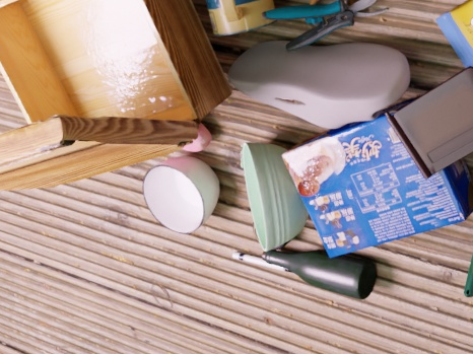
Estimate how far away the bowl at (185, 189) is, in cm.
139.4
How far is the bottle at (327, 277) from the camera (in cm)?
133.2
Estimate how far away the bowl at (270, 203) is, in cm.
126.7
